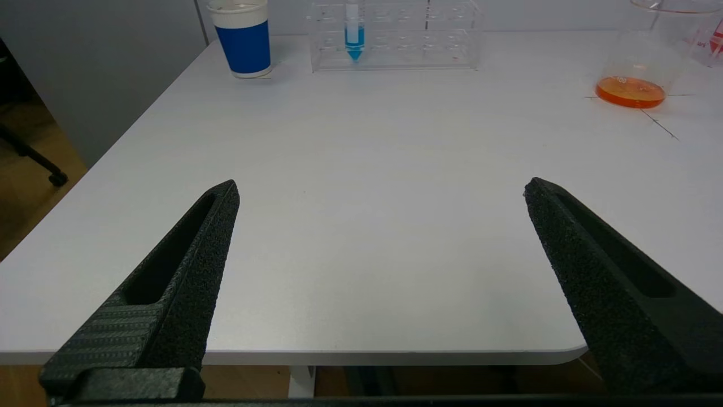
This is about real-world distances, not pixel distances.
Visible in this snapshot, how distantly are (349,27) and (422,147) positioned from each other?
24.7cm

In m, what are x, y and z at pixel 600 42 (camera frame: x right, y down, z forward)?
(0.390, -0.255, 0.580)

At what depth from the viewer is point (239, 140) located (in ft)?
1.276

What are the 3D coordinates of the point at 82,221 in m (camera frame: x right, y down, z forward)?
(-0.231, 0.017, 0.302)

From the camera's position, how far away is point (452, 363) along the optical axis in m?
0.211

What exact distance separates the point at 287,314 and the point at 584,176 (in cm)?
28.0

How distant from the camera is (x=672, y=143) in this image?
35.5cm

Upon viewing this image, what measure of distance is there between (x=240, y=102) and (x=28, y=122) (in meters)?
2.551

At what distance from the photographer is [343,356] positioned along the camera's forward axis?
21.2cm

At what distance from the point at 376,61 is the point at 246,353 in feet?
1.483

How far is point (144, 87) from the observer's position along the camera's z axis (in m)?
0.833

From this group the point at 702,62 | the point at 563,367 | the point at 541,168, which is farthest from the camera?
the point at 702,62

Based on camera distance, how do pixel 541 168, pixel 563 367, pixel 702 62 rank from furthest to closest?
pixel 702 62, pixel 541 168, pixel 563 367

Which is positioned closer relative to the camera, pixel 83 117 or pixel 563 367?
pixel 563 367

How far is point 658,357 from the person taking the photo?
0.066 m

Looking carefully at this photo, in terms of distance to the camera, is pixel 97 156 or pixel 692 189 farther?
pixel 97 156

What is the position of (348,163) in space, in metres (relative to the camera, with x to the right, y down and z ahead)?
(-0.009, -0.036, 0.352)

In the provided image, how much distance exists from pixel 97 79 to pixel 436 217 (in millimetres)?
897

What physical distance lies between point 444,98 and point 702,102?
0.288 m

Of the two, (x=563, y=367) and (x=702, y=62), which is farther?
(x=702, y=62)

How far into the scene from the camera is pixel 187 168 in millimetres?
354

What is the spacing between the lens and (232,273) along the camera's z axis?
0.257 m

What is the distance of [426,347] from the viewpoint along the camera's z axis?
0.690 ft
